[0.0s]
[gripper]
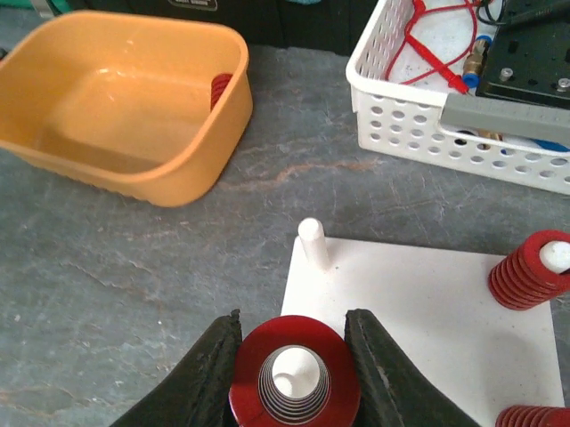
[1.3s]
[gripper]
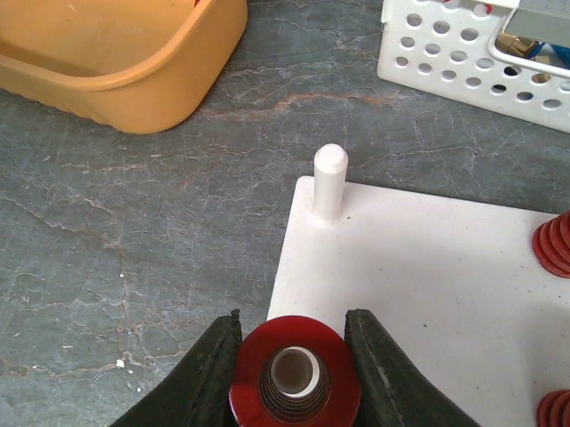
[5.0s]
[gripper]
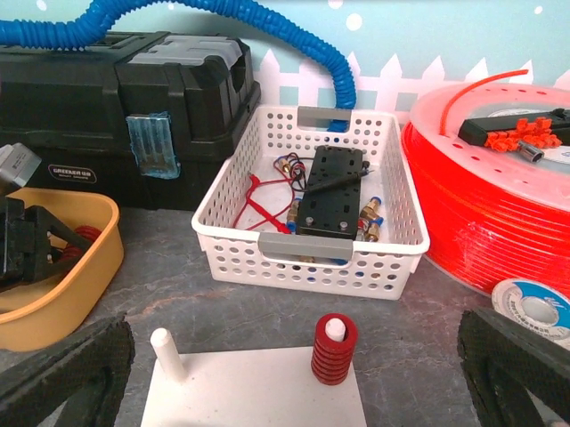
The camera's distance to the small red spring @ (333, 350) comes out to 23 cm.
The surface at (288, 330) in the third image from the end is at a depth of 9 cm.
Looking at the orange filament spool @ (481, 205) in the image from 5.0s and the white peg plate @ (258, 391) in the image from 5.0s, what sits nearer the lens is the white peg plate.
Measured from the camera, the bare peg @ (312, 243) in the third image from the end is 19 cm away.
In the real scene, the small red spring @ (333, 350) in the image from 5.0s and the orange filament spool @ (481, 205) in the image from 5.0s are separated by 19 cm, point to point.
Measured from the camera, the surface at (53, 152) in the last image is 39 cm away.
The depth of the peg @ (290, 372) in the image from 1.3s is 9 cm.
